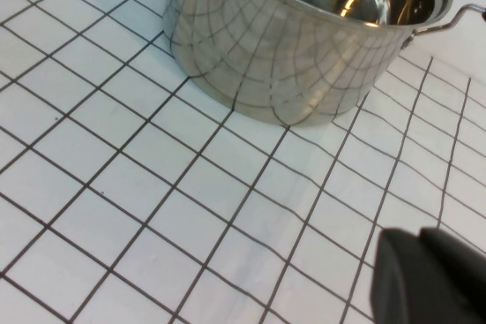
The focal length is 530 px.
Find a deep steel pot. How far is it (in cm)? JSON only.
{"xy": [292, 33], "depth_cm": 38.3}
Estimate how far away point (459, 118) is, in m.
0.559
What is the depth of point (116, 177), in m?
0.385
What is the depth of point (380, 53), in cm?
41.3
